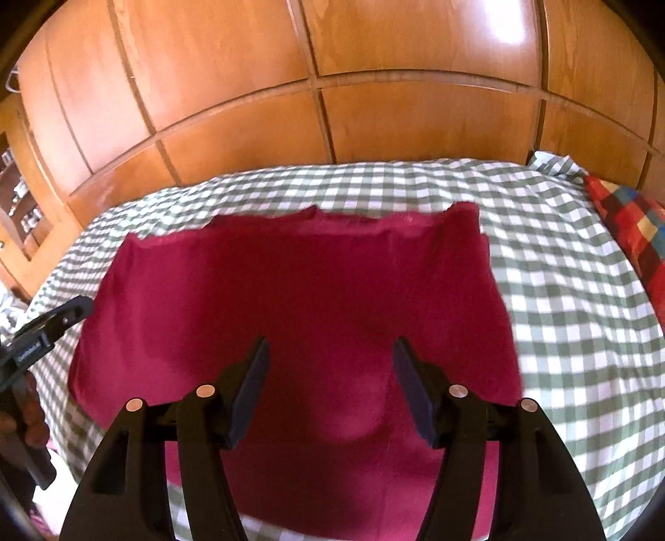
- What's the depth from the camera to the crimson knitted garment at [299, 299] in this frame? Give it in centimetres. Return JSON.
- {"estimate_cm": 19.6}
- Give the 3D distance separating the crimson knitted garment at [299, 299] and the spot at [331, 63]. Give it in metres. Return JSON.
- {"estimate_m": 0.371}
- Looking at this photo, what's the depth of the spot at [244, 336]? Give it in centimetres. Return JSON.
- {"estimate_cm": 18.6}
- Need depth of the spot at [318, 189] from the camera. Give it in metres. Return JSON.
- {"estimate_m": 0.341}
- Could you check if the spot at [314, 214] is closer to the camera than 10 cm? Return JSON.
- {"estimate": false}
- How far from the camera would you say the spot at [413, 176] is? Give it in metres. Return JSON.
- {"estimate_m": 0.322}
